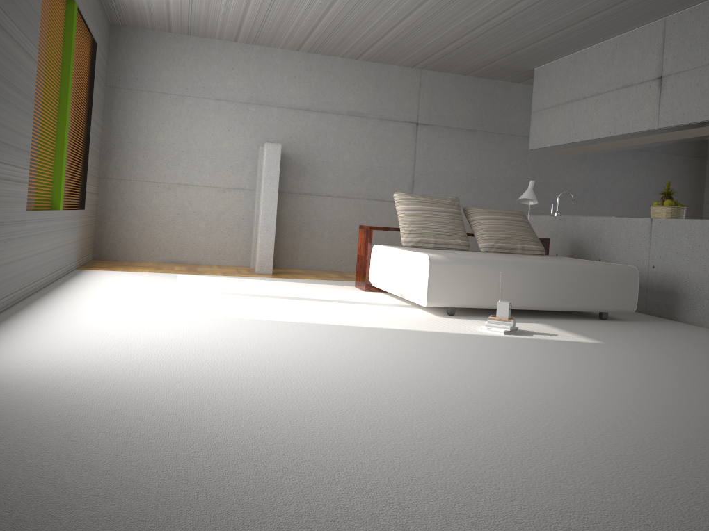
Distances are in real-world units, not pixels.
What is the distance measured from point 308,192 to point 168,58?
2.67 m

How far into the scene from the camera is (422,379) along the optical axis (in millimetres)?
3103

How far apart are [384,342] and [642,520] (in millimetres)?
2304

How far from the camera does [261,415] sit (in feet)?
7.82

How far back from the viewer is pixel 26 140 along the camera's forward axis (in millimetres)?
4229

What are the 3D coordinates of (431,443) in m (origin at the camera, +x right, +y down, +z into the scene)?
(0.27, 0.62, 2.23)

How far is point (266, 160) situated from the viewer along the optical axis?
7.74 m

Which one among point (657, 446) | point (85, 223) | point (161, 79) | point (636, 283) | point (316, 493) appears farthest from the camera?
point (161, 79)

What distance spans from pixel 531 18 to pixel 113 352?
5.66m

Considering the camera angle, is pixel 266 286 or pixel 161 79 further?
pixel 161 79

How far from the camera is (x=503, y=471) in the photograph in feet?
6.62

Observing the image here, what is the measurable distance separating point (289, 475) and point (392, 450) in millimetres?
411

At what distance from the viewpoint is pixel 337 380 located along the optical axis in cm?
297

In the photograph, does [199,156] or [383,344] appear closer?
[383,344]

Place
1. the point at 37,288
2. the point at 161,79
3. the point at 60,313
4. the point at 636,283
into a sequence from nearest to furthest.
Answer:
the point at 60,313, the point at 37,288, the point at 636,283, the point at 161,79

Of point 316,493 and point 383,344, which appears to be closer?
point 316,493

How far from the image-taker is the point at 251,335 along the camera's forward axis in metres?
3.90

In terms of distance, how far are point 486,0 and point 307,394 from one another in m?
5.04

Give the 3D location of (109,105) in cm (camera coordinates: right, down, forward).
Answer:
(-326, -213, 805)

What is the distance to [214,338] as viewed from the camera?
12.2 feet

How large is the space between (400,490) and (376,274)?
466 centimetres

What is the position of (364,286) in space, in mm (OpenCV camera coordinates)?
(114, 227, 6737)

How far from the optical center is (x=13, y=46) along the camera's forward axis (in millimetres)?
3726
